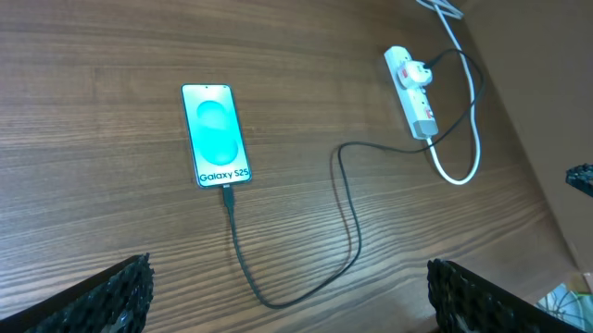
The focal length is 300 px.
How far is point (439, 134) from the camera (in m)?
0.637
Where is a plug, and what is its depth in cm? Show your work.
Position in the image: (414, 75)
Endpoints: (397, 74), (431, 74)
Size in pixels = 431 − 397 = 34 px
Real size ≈ 6.3 cm
Depth = focal length × real size ÷ size in pixels = 300 × 6.3 ÷ 34 = 55.6 cm
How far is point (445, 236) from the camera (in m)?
0.546
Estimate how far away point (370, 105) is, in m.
0.564
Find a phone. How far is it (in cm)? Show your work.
Position in the image: (220, 162)
Endpoints: (189, 137), (240, 128)
Size in pixels = √((240 − 189)² + (137 − 128)²) = 52 px
Real size ≈ 6.8 cm
Depth = focal length × real size ÷ size in pixels = 300 × 6.8 ÷ 52 = 39.2 cm
